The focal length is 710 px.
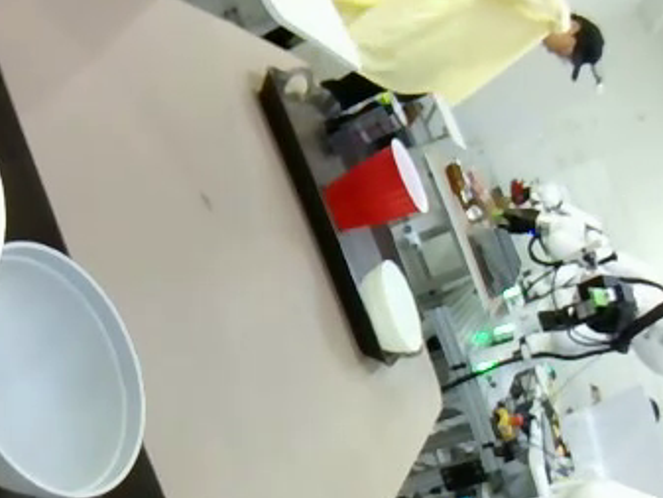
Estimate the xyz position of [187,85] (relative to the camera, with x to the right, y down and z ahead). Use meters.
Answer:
(-0.133, -0.157, 0.659)

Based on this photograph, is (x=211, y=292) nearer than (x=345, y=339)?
Yes

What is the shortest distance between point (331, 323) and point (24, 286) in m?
0.500

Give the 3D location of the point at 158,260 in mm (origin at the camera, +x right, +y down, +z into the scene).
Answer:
(-121, 7, 491)

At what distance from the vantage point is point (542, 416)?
2.933 meters

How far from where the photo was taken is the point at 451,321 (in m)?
2.701

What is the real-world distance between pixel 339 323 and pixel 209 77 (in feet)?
1.013

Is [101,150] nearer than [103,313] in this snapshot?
No

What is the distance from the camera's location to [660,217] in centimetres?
402.2

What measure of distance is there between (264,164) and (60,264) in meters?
0.473

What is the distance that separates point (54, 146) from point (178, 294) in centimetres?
13.9

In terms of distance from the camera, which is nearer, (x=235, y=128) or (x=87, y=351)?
(x=87, y=351)

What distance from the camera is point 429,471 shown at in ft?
9.093

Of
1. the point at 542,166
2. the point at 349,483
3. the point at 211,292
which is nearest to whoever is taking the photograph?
the point at 211,292

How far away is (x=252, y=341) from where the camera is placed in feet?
1.913

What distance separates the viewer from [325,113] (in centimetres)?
107.2

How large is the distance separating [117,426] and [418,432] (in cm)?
69.4

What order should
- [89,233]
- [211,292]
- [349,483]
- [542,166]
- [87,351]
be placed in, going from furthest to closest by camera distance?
[542,166]
[349,483]
[211,292]
[89,233]
[87,351]

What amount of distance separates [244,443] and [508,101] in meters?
3.891

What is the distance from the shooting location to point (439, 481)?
2.749 metres

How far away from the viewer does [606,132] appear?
4.001 metres

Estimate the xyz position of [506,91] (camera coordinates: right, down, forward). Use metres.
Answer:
(1.041, -0.932, 4.078)

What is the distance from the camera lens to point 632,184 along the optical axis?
4.025 metres
